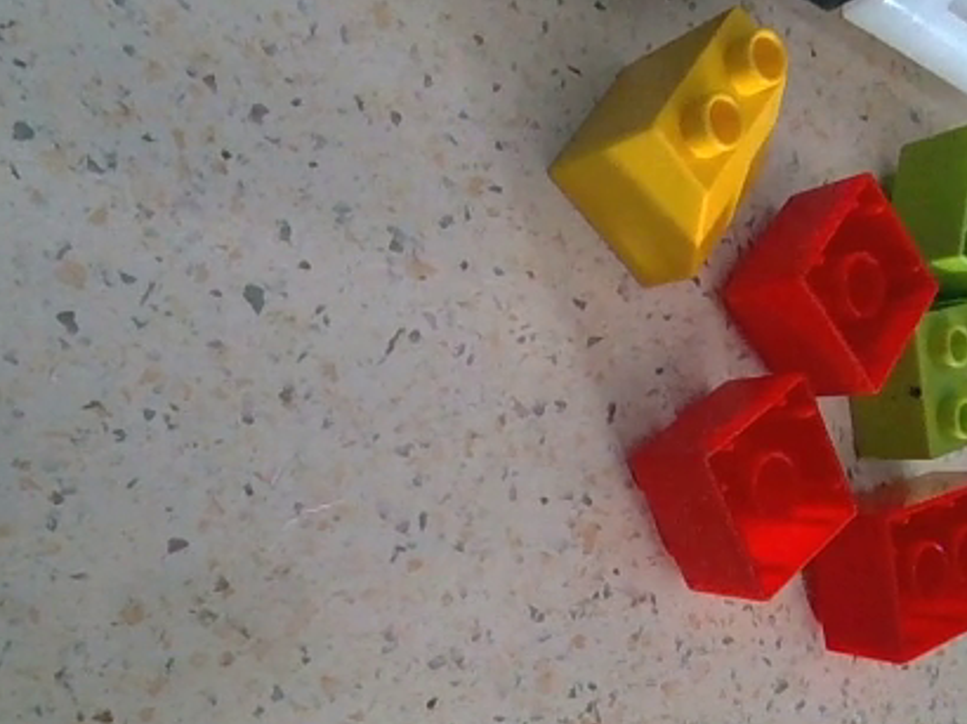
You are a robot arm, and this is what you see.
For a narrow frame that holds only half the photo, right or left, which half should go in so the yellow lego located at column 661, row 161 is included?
Right
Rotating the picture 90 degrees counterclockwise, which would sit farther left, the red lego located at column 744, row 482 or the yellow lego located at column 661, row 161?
The yellow lego
